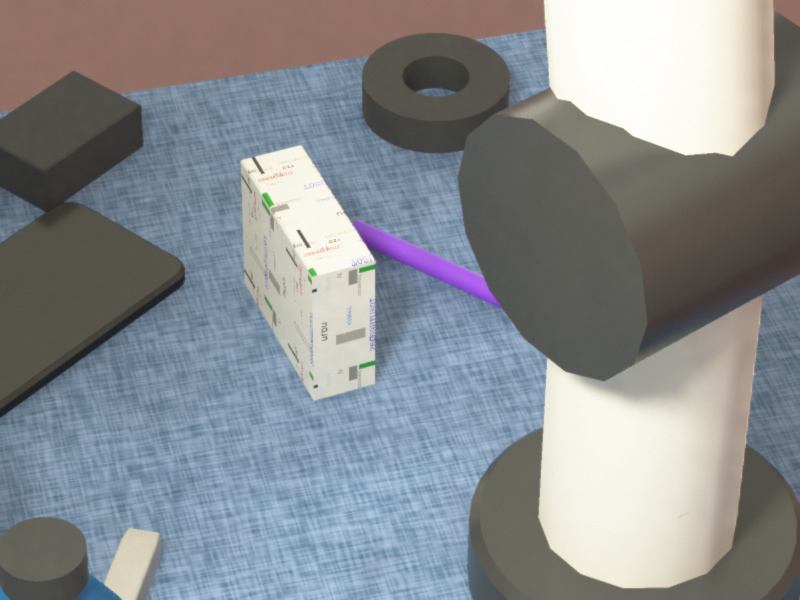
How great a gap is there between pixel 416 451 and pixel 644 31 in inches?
12.25

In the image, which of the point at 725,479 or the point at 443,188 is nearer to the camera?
the point at 725,479

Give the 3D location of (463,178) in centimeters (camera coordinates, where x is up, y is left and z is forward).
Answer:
(4.3, -2.2, 105.0)

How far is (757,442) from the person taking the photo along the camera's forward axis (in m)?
1.239

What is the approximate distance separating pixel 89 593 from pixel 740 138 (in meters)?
0.268

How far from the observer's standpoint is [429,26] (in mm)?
2588

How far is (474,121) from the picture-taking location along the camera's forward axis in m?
1.380

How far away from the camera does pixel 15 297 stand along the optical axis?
129.3cm

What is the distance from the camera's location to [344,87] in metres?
1.424

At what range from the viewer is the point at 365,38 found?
2.574 m

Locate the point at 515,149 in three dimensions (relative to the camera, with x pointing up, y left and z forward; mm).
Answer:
(51, -39, 1015)

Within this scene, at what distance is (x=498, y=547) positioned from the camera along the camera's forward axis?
1.143 meters

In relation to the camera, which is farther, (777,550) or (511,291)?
(777,550)

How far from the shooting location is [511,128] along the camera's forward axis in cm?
101.1

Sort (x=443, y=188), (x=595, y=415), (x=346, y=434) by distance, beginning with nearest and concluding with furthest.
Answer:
(x=595, y=415), (x=346, y=434), (x=443, y=188)

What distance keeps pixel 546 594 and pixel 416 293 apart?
0.223 meters

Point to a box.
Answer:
[66, 140]

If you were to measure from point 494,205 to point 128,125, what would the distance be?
0.369 metres
